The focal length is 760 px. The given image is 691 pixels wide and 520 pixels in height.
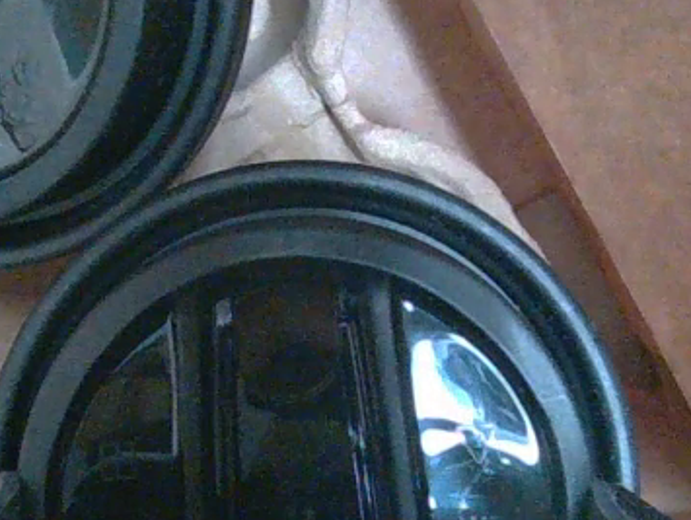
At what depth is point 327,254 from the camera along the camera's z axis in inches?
3.51

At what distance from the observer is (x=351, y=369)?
0.09 meters

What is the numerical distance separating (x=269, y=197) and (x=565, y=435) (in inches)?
1.80

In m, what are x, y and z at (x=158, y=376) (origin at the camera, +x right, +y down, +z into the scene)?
(-0.023, 0.014, 0.092)

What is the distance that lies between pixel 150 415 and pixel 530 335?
4.6 centimetres

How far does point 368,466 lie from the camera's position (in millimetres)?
92

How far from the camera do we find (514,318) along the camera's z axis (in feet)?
0.30

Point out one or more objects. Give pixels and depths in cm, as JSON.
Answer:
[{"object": "takeout coffee cup", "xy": [306, 433], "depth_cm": 9.3}]

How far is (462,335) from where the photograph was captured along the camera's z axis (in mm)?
93

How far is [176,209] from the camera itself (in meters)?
0.10

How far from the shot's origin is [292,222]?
0.09m

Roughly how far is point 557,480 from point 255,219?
4.7 cm

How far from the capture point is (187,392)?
9.0cm

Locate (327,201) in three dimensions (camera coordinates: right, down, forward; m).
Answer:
(-0.002, -0.007, 0.097)

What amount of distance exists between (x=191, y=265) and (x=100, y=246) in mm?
15
